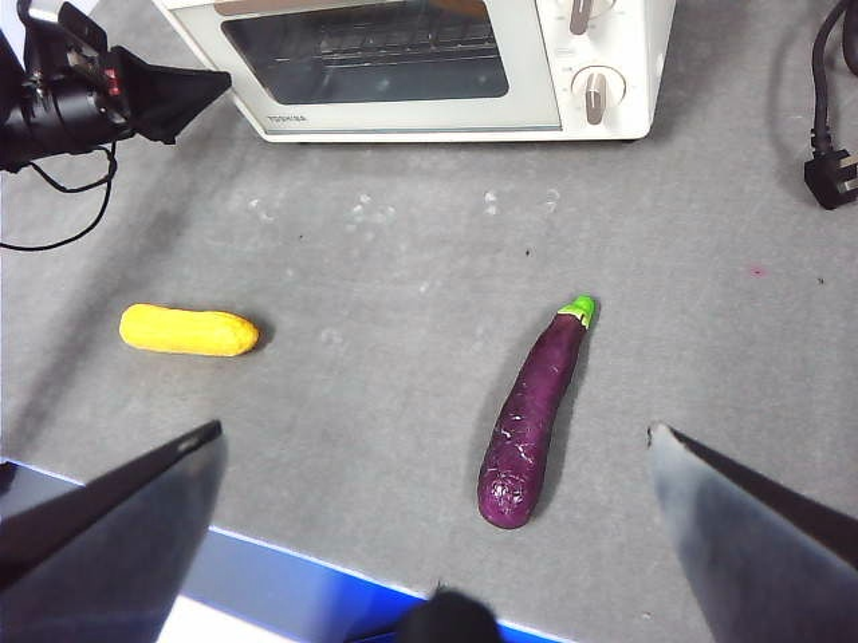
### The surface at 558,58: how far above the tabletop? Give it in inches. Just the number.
4.2

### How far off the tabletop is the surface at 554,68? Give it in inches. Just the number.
3.8

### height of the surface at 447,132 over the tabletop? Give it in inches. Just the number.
1.3

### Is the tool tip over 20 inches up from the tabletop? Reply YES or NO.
NO

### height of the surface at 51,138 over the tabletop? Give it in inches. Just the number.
6.2

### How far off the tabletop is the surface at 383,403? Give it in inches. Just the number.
0.0

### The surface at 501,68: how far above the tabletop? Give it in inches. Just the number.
3.8

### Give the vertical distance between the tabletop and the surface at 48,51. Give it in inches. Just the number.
7.9

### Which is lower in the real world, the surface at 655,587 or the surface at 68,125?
surface at 655,587

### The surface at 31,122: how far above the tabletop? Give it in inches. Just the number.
6.9

